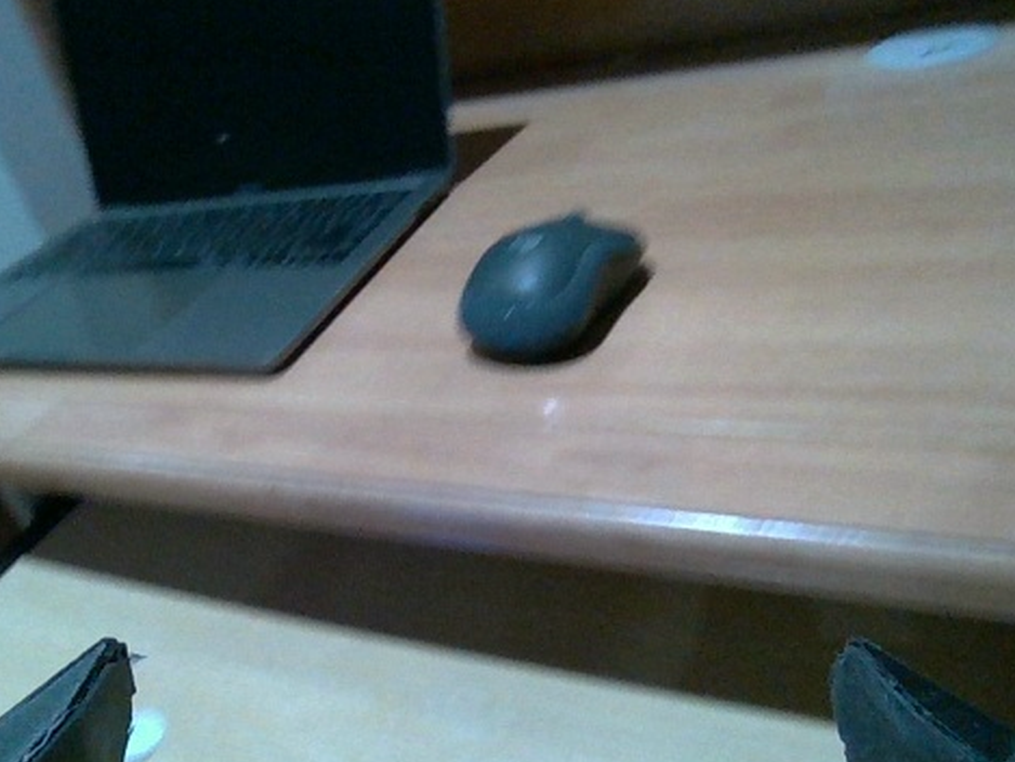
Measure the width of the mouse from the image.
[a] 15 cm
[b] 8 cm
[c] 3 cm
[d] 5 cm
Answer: [d] 5 cm
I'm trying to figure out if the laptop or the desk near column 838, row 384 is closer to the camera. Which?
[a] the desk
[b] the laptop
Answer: [a] the desk
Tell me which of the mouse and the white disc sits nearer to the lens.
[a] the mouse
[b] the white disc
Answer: [a] the mouse
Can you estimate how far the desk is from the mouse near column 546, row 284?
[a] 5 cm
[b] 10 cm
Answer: [b] 10 cm
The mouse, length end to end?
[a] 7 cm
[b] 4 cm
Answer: [a] 7 cm
